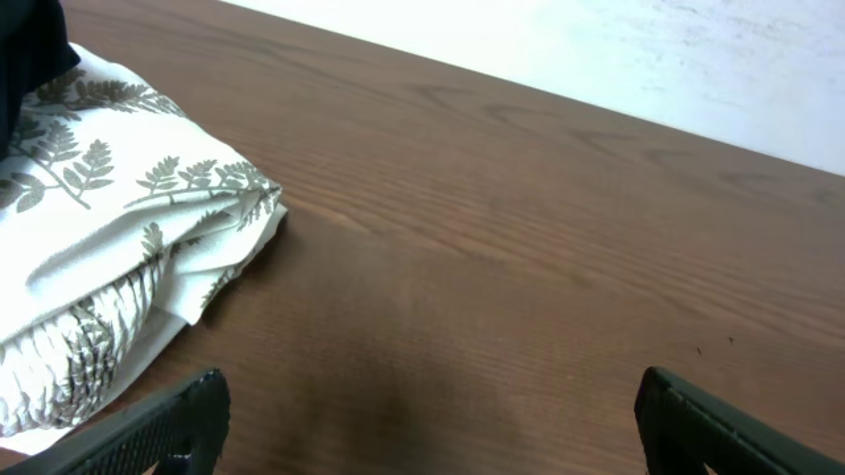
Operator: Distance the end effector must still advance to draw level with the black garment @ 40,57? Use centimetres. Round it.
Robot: roughly 10 cm
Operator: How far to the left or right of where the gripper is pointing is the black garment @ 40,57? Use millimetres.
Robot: 143 mm to the left
